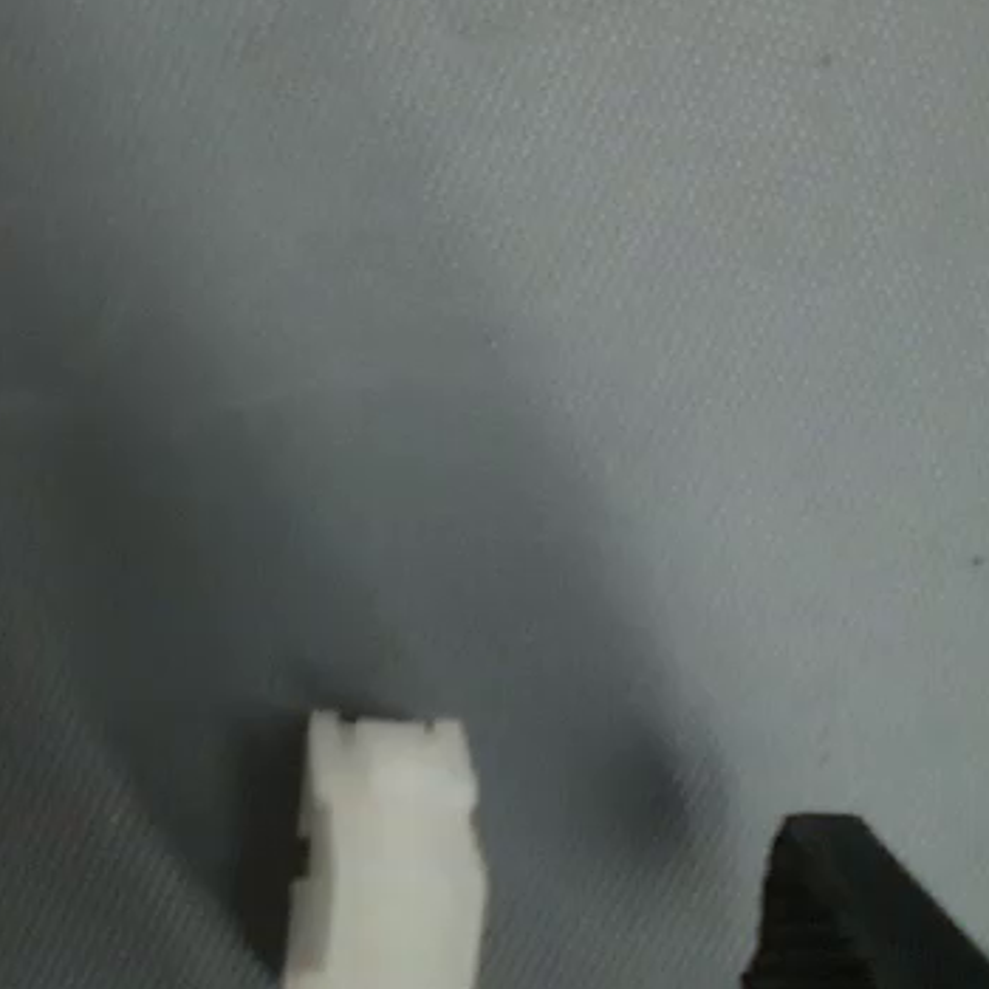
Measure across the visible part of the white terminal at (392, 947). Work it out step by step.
Physical span ~ 1.2 cm
Edge pixels: (287, 938), (479, 956)
Apparent span = sqrt((479 - 287)**2 + (956 - 938)**2) = 193 px
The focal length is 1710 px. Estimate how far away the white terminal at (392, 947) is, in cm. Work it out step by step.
Depth = focal length * physical span / apparent span = 1710 * 1.2 / 193 = 10.6 cm
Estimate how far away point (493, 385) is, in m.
0.123
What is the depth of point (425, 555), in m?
0.126
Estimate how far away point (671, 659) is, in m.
0.128
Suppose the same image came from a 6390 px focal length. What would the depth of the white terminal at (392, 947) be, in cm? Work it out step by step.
Depth = focal length * physical span / apparent span = 6390 * 1.2 / 193 = 39.7 cm
